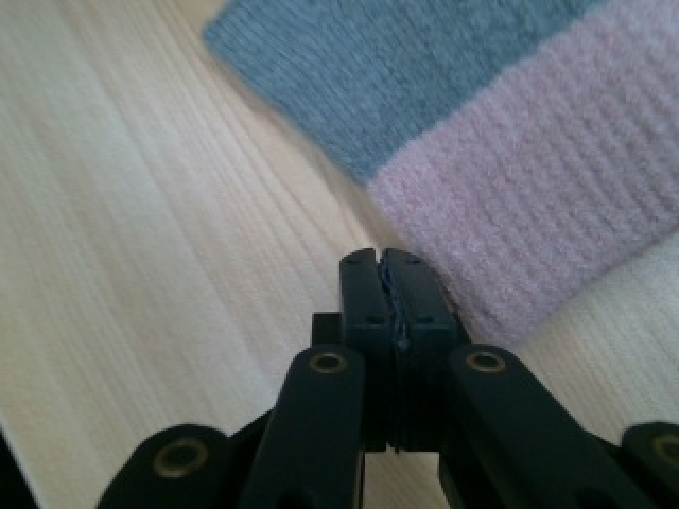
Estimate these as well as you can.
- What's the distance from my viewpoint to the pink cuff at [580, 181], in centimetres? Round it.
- 10 cm
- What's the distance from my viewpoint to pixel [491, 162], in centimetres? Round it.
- 11 cm
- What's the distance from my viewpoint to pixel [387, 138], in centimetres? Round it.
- 12 cm
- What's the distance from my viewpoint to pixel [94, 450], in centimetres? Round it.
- 13 cm
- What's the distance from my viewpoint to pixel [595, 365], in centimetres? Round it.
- 11 cm
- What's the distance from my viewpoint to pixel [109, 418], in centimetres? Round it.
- 13 cm
